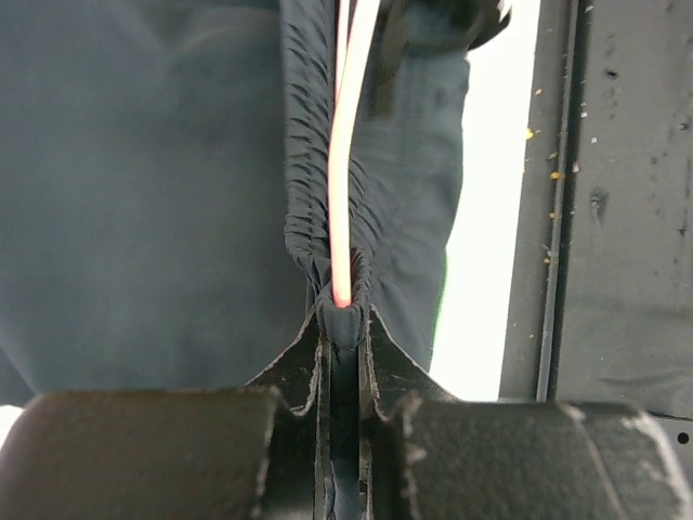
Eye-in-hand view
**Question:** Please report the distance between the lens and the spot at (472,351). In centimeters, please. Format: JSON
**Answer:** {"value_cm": 23.6}

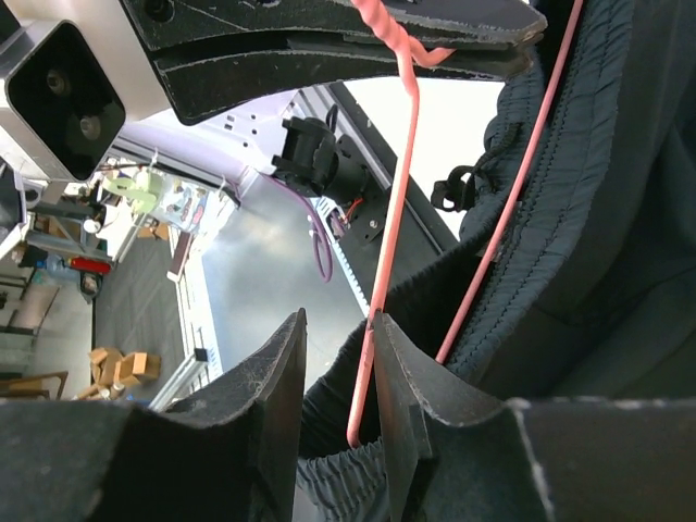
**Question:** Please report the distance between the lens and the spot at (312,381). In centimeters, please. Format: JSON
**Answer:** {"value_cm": 60.3}

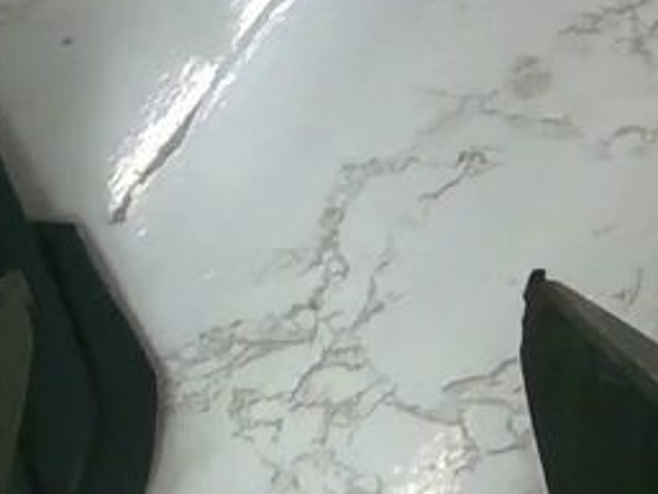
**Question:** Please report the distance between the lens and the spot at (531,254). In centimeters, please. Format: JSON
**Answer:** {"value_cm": 31.4}

